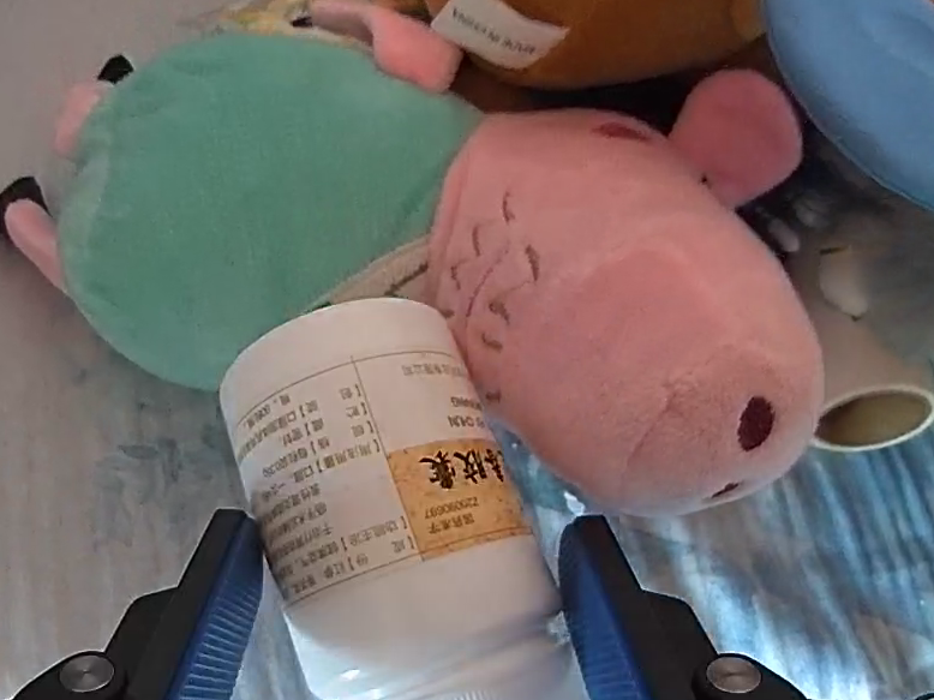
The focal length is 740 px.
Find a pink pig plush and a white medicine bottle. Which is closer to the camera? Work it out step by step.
Pink pig plush: at (429, 239), depth ≈ 14.6 cm
White medicine bottle: at (399, 539), depth ≈ 10.5 cm
Comparison: 10.5 < 14.6
Answer: white medicine bottle
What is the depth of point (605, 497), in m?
0.113
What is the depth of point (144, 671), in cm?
7.7
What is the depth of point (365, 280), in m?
0.145
